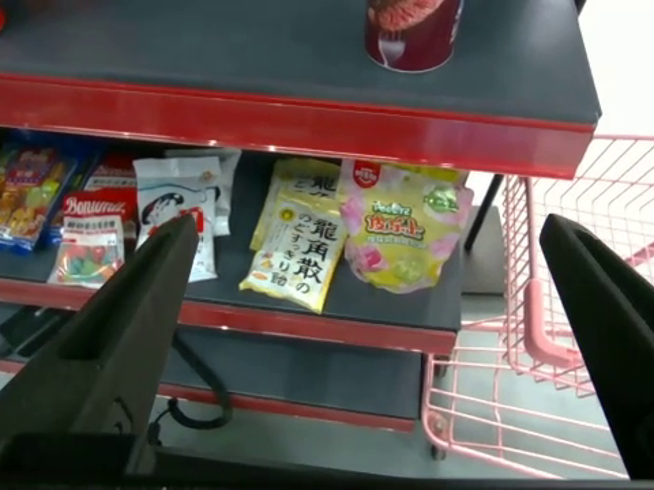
The depth of the surface at (x=410, y=312) is 27 in.
The vector from the surface at (x=395, y=207) to the surface at (x=265, y=347) has a length of 24 in.
distance from the surface at (x=410, y=312) to the surface at (x=564, y=268) is roughly 23 in
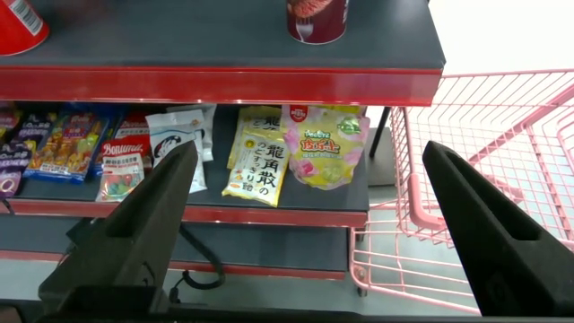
The depth of the surface at (x=378, y=224) is 43 in.
The vector from the surface at (x=117, y=69) to the surface at (x=56, y=130) has a length of 25 in.
distance from the surface at (x=378, y=224) to the surface at (x=100, y=21) is roughly 40 in
